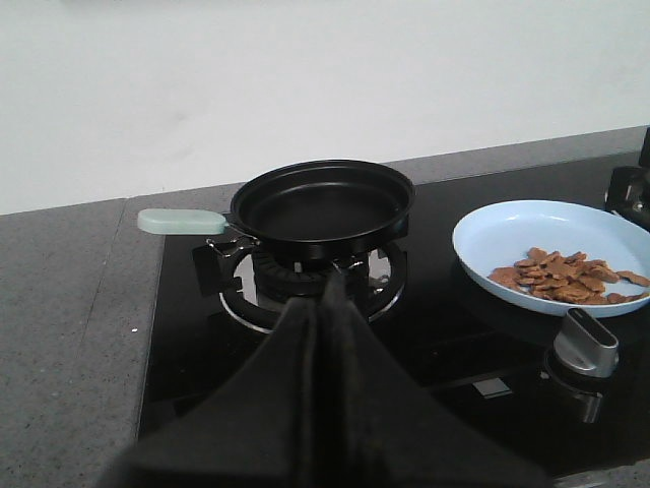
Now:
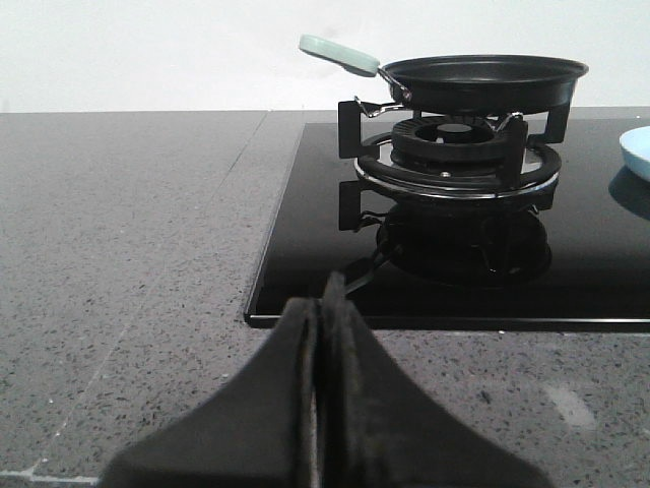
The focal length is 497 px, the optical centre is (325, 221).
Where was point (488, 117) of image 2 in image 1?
[334, 260]
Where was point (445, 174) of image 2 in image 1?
hidden
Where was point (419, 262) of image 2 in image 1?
hidden
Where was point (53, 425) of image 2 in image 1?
out of view
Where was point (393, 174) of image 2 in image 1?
[258, 315]
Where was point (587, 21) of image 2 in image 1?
[421, 83]
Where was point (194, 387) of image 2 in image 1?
out of view
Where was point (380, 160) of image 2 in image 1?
[244, 291]
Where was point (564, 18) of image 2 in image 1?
[400, 83]
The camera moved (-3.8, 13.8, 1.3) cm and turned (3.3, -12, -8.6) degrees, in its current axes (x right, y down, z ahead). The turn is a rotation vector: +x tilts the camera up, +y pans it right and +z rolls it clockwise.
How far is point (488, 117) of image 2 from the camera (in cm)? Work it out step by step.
Same point in image 1: (334, 260)
Lens distortion: small
With the camera's turn undone = (334, 260) rotated by (-3.3, 12, 8.6) degrees = (432, 299)
Parallax in y = 299 − 117 = 182 px
Pixels from centre = 299 − 221 = 78 px
Depth = (focal length × move down − pixels from centre × move ahead) ÷ parallax = (497 × 13.8 − 78 × 1.3) ÷ 182 = (6858.6 − 101.4) ÷ 182 = 6757.2 ÷ 182 = 37.1 cm
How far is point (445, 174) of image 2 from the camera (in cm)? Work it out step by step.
Same point in image 1: hidden, so can't triangulate
Depth ≈ 39.6 cm
